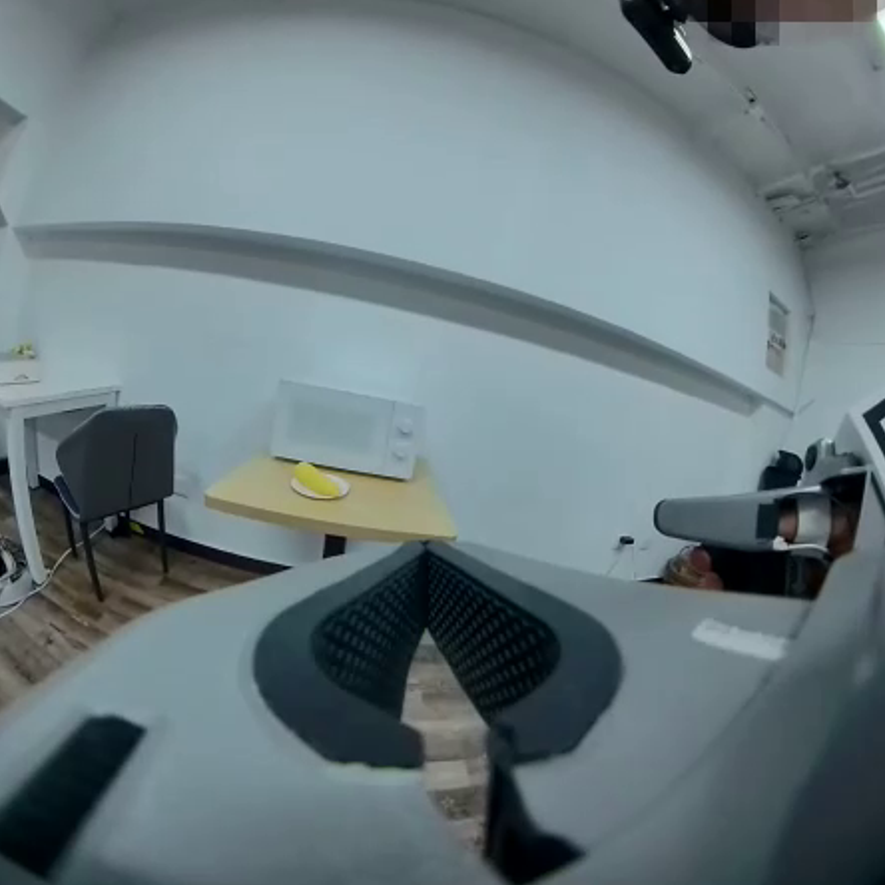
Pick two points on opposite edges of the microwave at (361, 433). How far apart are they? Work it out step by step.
Real size ≈ 45.7 cm
Opposite edges: (275, 417), (420, 445)
Size in the image = √((420 − 275)² + (445 − 417)²) = 148 px
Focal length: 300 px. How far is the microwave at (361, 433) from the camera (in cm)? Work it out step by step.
Depth = focal length × real size / size in the image = 300 × 45.7 / 148 = 92.6 cm
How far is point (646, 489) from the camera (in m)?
1.415
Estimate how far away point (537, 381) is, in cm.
127.0
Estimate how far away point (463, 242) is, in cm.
102.7
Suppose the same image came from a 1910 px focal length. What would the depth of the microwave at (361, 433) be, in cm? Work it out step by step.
Depth = focal length × real size / size in the image = 1910 × 45.7 / 148 = 589.8 cm
